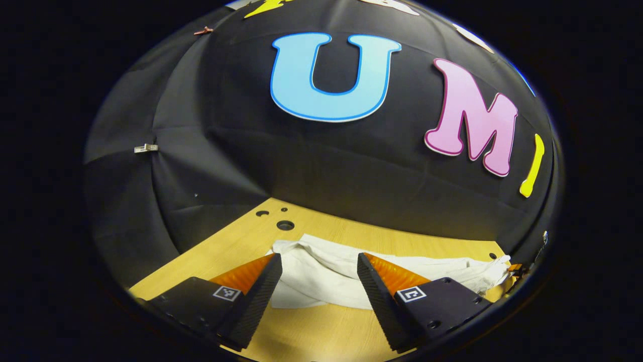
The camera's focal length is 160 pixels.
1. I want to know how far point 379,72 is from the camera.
Depth: 259 mm.
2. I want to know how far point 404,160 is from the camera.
Depth: 351 mm.
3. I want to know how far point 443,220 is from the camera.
Depth: 403 mm.
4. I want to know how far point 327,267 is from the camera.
Depth: 326 mm.
